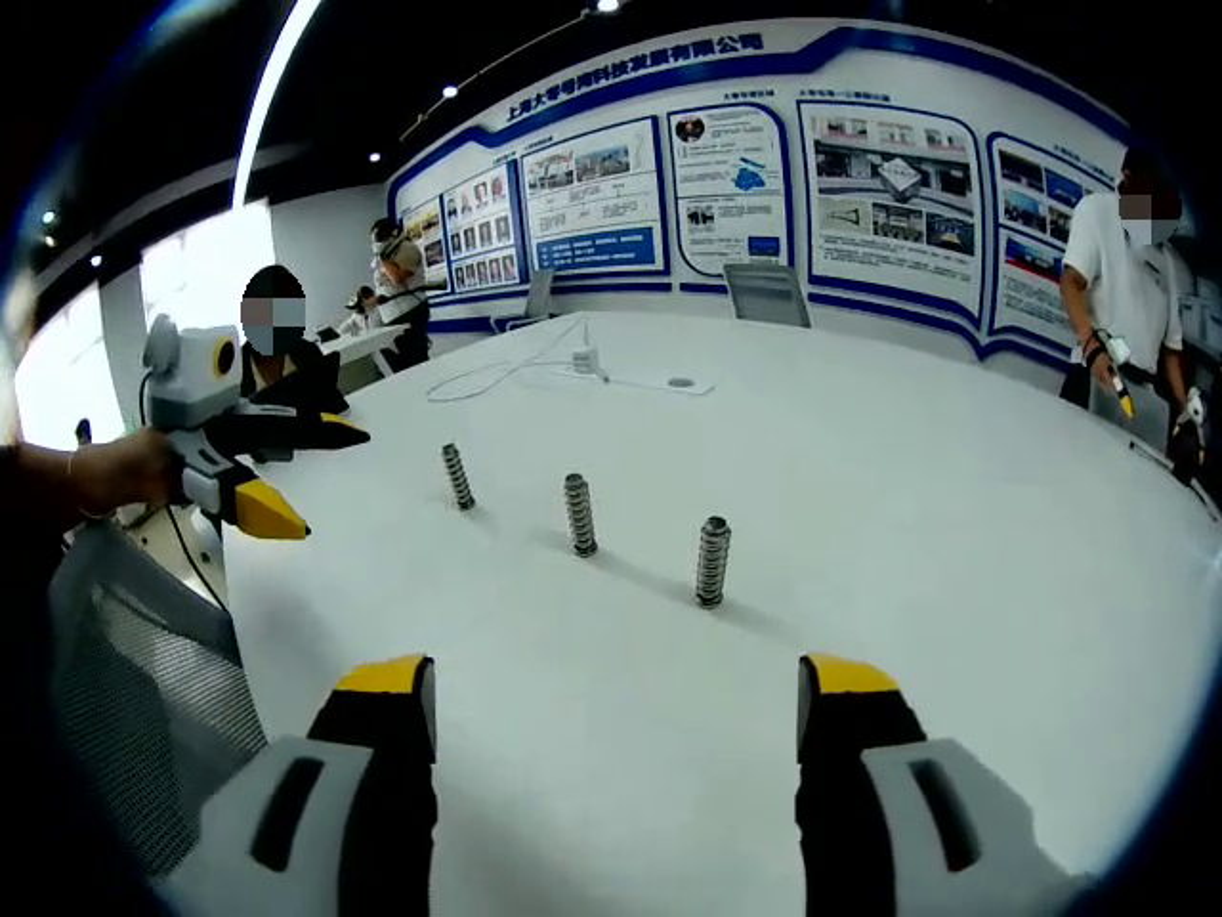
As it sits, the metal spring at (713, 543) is 2.2 in tall.
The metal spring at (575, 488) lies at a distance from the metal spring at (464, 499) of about 5.3 in.
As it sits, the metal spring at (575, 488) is 2.2 in tall.
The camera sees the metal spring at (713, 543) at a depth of 7.9 in.
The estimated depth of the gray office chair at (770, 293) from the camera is 56.1 in.
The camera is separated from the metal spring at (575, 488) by 9.7 in.
